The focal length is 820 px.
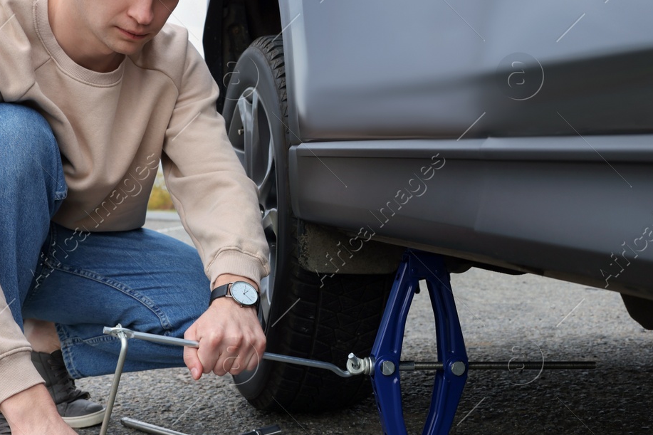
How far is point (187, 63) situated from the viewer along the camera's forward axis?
1.54 meters

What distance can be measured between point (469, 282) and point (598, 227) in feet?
9.77

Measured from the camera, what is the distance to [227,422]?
167 cm

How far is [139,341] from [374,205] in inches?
23.1

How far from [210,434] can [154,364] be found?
20 cm

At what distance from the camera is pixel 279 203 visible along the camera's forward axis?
4.85ft

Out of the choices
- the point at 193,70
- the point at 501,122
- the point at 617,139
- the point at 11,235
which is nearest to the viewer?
the point at 617,139

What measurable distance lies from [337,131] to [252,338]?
338 mm

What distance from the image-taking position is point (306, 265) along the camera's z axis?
56.0 inches

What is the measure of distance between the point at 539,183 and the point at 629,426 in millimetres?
929

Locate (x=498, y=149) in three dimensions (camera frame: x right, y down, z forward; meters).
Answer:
(0.19, -0.08, 0.90)

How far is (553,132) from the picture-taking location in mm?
828

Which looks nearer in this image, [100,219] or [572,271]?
[572,271]

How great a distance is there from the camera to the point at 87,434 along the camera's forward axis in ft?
5.35

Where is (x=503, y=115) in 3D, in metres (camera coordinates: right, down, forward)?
(0.19, -0.11, 0.89)

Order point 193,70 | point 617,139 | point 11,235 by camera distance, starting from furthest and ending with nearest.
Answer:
point 193,70 > point 11,235 > point 617,139

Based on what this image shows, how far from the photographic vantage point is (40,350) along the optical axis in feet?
5.57

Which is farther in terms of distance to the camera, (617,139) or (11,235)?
(11,235)

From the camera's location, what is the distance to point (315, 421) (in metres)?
1.65

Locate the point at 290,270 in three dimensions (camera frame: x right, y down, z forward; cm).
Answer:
(-6, 9, 147)

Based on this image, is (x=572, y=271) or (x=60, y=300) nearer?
(x=572, y=271)

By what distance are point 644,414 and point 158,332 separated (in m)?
0.99

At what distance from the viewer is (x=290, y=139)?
141cm
